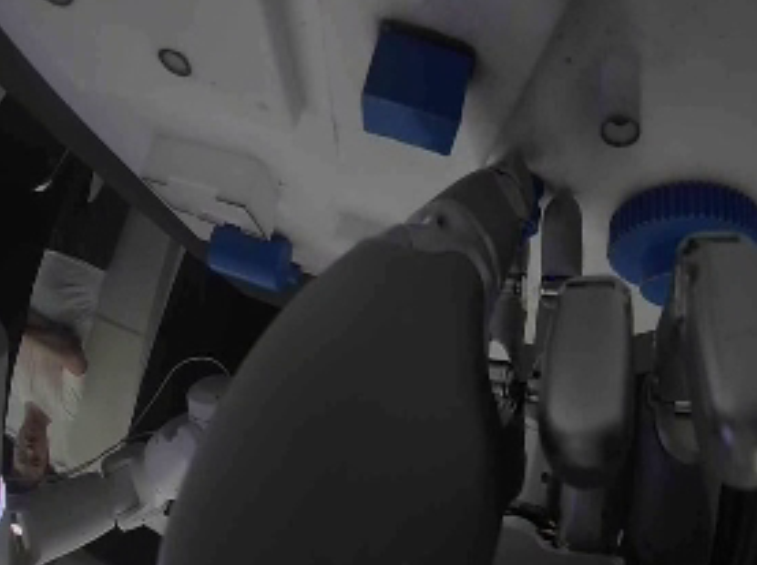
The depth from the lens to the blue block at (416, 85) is 7.2 centimeters.
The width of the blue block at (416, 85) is 2.0 centimeters.
